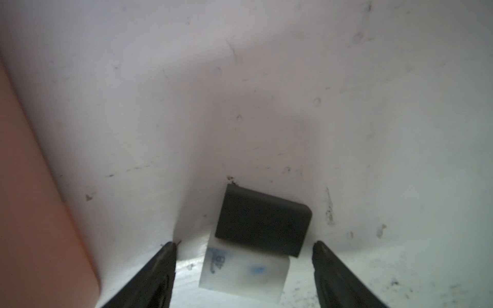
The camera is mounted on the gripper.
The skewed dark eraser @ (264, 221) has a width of 0.027 meters.
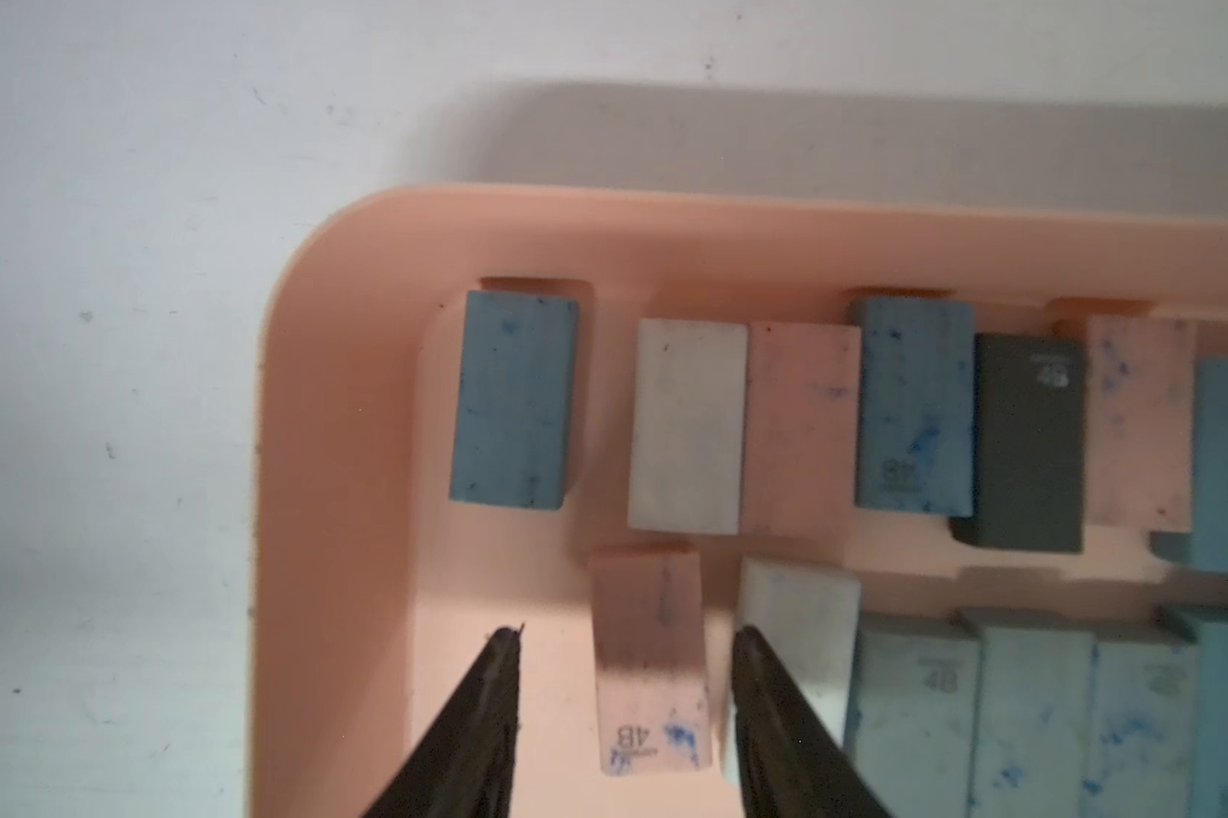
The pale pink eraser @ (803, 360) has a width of 0.024 meters.
